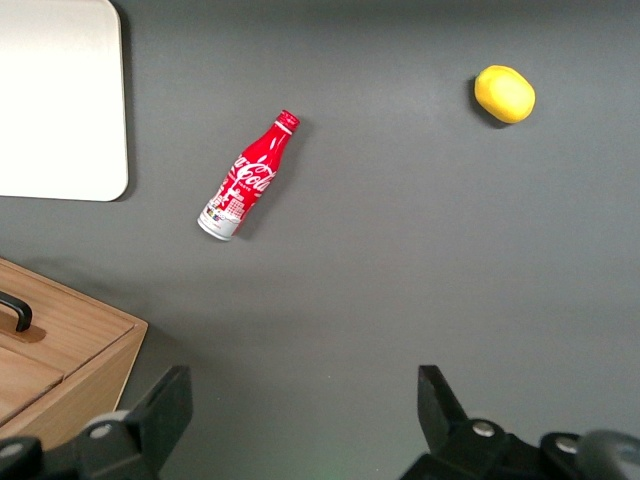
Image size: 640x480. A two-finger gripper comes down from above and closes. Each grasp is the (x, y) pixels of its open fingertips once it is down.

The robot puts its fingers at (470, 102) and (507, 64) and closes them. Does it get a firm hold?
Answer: Yes

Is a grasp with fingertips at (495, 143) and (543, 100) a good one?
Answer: No

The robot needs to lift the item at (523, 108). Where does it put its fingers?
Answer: [[479, 118], [521, 74]]

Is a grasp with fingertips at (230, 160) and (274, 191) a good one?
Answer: Yes

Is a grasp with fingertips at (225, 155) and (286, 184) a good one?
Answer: Yes

